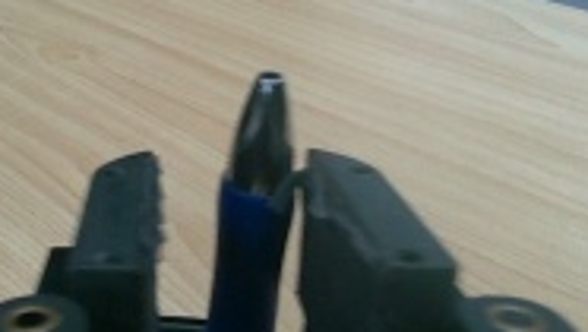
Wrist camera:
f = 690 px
depth reading for the surface at (380, 273)	7.5 cm
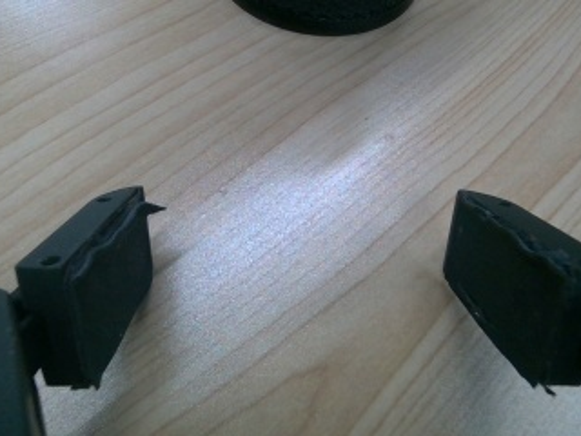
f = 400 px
depth reading for the surface at (284, 124)	12.8 cm
